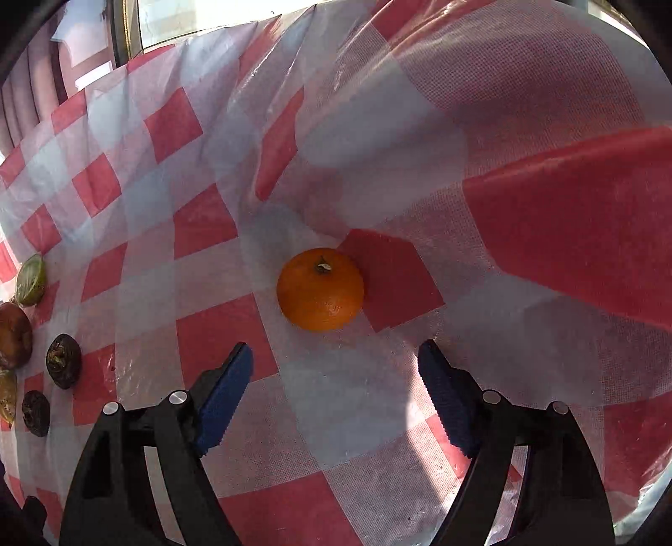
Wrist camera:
1. Pixel (357, 431) is how far from the camera? (in inches) Return JSON.
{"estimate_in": 4.4}
2. What depth does the camera see pixel (393, 193) at? (in inches) Return JSON.
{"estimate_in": 3.4}
3. Estimate how far pixel (393, 193) lies from pixel (361, 149) in the physical scene. (in inches) Return JSON.
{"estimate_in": 0.8}
4. Has pixel (502, 411) got more than 1.8 in of space between it and the camera? Return JSON.
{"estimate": true}
